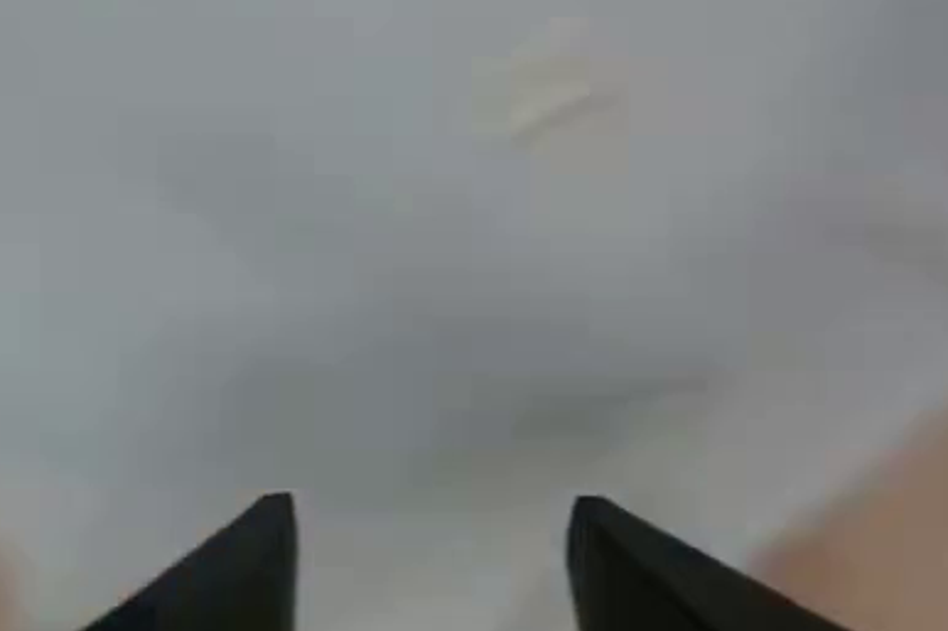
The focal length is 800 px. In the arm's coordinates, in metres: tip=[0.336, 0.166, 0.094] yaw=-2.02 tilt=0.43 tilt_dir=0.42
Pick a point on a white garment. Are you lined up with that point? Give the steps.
White garment: at (438, 232)
Spot straight below the gripper: (531, 428)
Error right in the image ~ -0.024 m
Error up in the image ~ 0.050 m
Image right, in the arm's axes = (cos(yaw), sin(yaw)) = (cos(-2.02), sin(-2.02)) = (-0.434, -0.901)
Image up, in the arm's axes = (-sin(yaw), cos(yaw)) = (0.901, -0.434)
Move = error right * image right + error up * image up = -0.024 * (-0.434, -0.901) + 0.050 * (0.901, -0.434) = (0.055, 0.000) m
Target = tip + move = (0.336, 0.166) + (0.055, 0.000) = (0.391, 0.166) m
Distance to move = sqrt(0.055**2 + 0.000**2) = 0.055 m
Lined up (within 0.02 m)? 0.055 >= 0.02, so no
